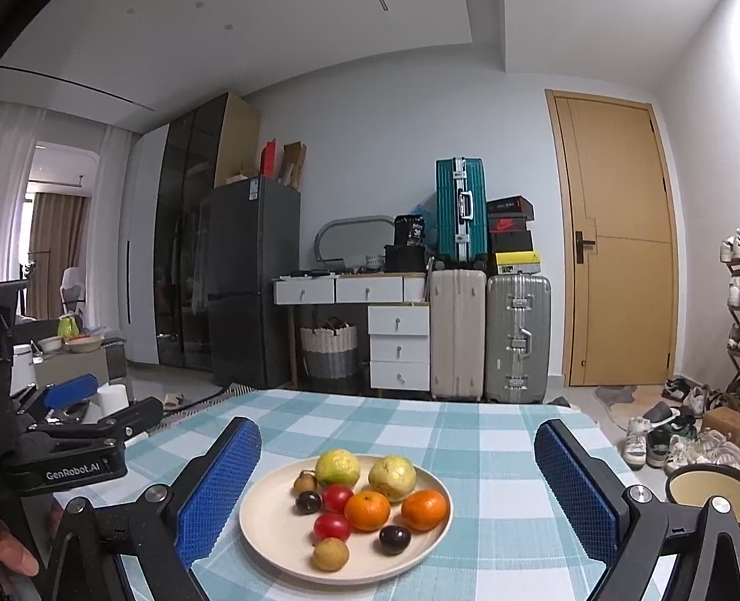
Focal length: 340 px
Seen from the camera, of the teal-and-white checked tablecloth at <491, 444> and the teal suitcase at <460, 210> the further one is the teal suitcase.
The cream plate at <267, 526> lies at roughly 0.8 feet from the camera.
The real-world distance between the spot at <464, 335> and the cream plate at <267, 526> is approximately 5.2 feet.
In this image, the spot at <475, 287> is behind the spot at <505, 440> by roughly 4.1 feet.
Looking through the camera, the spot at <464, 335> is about 5.6 feet away.
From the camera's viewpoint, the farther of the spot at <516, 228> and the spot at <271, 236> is the spot at <271, 236>.
